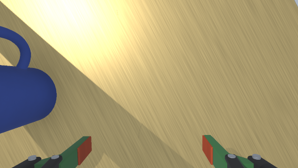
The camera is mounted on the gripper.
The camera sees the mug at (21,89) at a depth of 17.2 centimetres.
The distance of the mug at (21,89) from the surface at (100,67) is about 8.5 centimetres.
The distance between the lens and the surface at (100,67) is 22.4 centimetres.
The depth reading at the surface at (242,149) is 21.7 centimetres.
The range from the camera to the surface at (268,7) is 21.0 centimetres.
